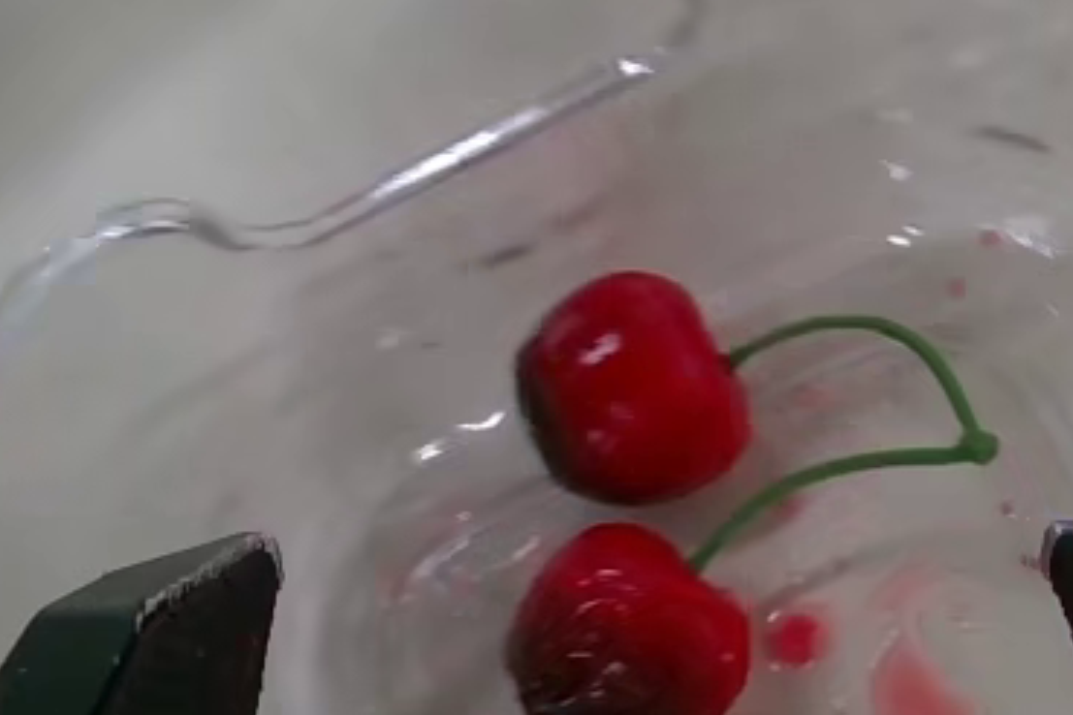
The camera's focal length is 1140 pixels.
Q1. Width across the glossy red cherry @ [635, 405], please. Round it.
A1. 3 cm

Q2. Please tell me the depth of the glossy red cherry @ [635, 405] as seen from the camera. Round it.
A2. 14 cm

